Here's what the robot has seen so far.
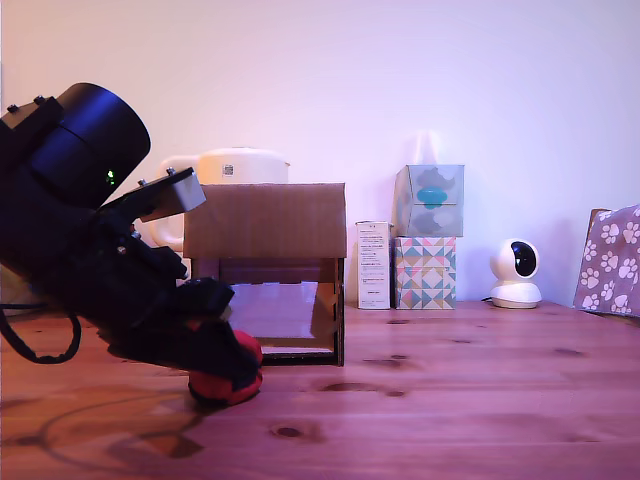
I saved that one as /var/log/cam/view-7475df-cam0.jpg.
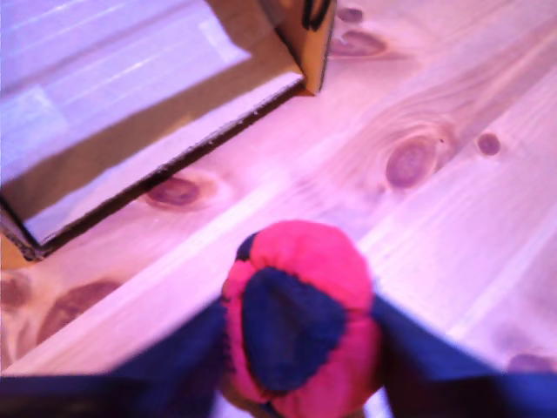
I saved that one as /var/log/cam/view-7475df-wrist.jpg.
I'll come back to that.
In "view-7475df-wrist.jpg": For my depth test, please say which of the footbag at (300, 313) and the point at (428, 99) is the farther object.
point at (428, 99)
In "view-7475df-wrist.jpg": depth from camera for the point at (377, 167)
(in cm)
17.5
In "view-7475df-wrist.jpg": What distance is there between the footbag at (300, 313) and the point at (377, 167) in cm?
10.0
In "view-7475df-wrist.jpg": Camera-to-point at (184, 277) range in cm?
14.6
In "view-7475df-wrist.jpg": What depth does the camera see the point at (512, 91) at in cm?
20.2
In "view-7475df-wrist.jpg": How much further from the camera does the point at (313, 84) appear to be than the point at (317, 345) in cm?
9.8
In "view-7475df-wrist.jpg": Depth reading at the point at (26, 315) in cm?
13.7
